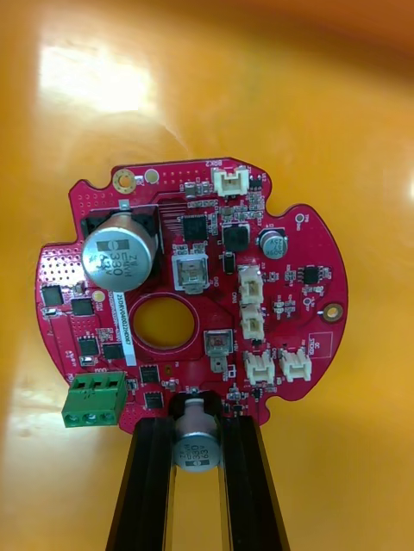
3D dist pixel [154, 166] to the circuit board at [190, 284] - 3.5cm.
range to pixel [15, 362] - 10.7cm.
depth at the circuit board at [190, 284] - 9.9cm.
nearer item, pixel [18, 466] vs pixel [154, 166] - Pixel [154, 166].
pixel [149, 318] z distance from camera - 10.3cm.
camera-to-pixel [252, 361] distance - 10.5cm.
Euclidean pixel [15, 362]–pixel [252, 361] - 7.5cm.
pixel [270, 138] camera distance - 10.1cm.
